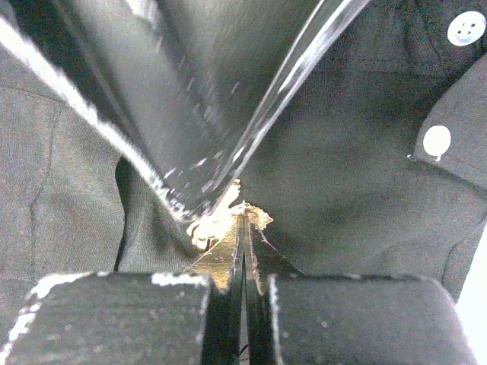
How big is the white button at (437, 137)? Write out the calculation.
Physical size: about 1.3 cm
Edges: (427, 153), (446, 127)
Size in the image = sqrt((446 - 427)^2 + (153 - 127)^2) = 32 px
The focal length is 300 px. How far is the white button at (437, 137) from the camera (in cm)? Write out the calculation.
Distance = focal length * physical size / size in the image = 300 * 1.3 / 32 = 12.2 cm
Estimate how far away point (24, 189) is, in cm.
14.8
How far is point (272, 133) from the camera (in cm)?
13.9
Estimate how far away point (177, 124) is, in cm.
7.3
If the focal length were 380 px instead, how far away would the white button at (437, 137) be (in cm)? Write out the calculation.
Distance = focal length * physical size / size in the image = 380 * 1.3 / 32 = 15.4 cm
